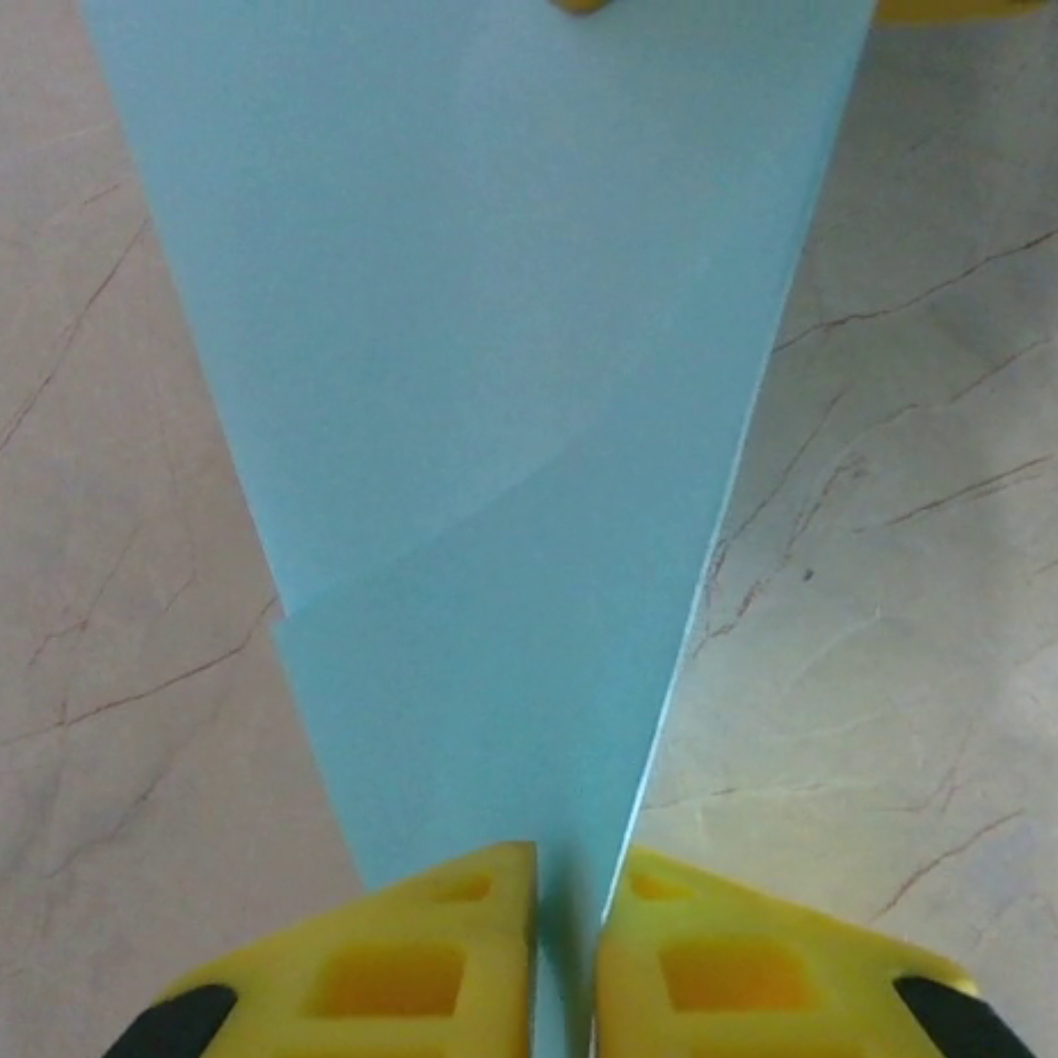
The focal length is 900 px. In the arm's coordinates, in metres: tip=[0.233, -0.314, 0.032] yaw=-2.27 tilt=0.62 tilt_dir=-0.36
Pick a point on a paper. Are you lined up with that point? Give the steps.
Paper: pixel (481, 238)
Spot straight below the gripper: (586, 859)
Offset right in the picture ~ -0.012 m
Offset up in the picture ~ 0.078 m
Picture right, in the arm's axes = (cos(yaw), sin(yaw)) = (cos(-2.27), sin(-2.27)) = (-0.644, -0.765)
Picture up, in the arm's axes = (-sin(yaw), cos(yaw)) = (0.765, -0.644)
Move = offset right * picture right + offset up * picture up = -0.012 * (-0.644, -0.765) + 0.078 * (0.765, -0.644) = (0.067, -0.041) m
Target = tip + move = (0.233, -0.314) + (0.067, -0.041) = (0.300, -0.355) m
Length of the move = sqrt(0.067**2 + (-0.041)**2) = 0.079 m
Lined up (within 0.02 m)? 0.079 >= 0.02, so no
